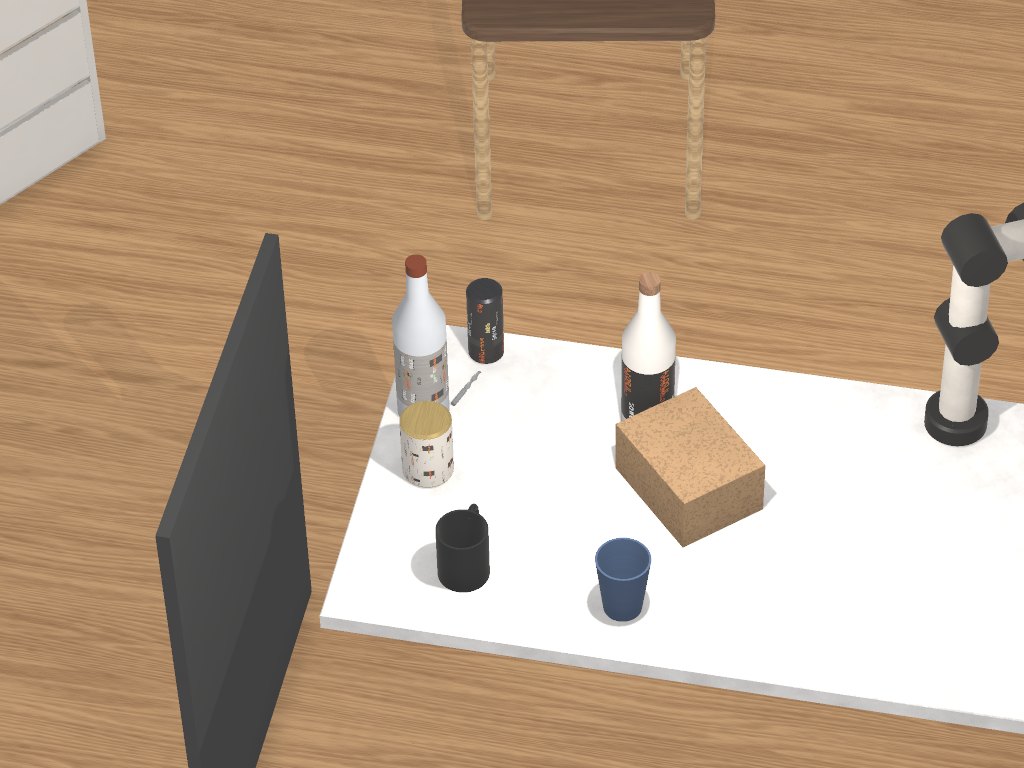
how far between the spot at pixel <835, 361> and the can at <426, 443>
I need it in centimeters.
137
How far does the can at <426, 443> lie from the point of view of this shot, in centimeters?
481
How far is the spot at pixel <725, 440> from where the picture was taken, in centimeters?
480
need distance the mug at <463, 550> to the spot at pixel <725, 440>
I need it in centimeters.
41
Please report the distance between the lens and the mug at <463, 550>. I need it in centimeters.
468
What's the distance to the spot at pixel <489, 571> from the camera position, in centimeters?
476
